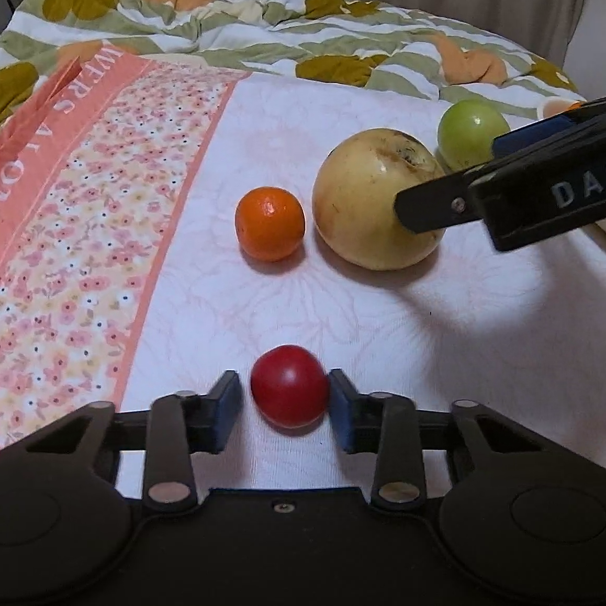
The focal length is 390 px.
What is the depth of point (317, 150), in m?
0.255
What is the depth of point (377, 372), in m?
0.173
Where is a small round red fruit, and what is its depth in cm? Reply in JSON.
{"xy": [290, 390], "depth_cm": 13.8}
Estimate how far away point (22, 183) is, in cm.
24.1
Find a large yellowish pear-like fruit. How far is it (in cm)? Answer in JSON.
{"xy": [363, 173], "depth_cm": 16.4}
